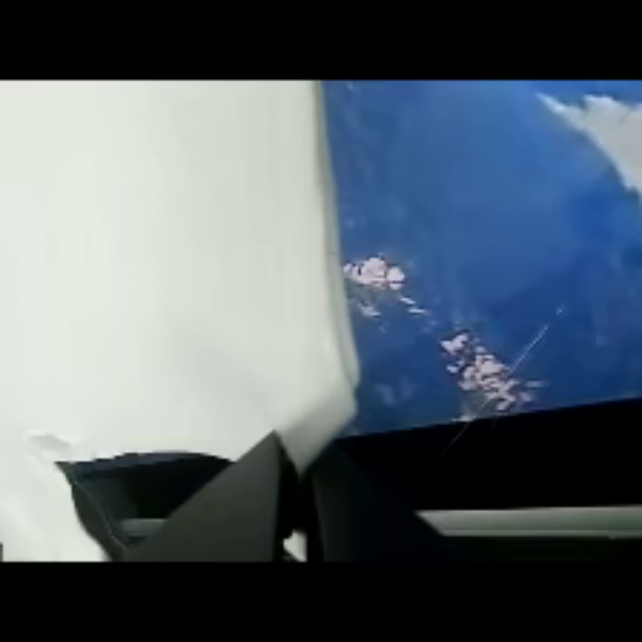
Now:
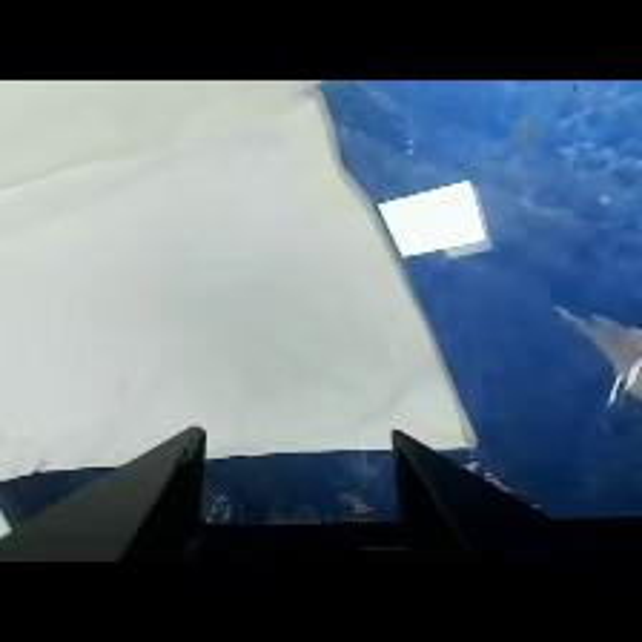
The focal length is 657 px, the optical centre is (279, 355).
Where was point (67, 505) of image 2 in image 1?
on the gripper
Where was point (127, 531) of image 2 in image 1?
on the gripper
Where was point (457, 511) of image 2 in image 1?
on the gripper
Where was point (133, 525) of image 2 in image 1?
on the gripper
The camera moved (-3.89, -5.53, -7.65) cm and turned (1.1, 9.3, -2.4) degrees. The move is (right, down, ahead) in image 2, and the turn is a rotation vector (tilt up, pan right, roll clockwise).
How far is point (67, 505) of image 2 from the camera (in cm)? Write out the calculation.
Same point in image 1: it moves with the camera, so can't triangulate
Estimated depth ~ 13.8 cm
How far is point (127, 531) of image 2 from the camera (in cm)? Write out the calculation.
Same point in image 1: it moves with the camera, so can't triangulate
Estimated depth ~ 13.4 cm
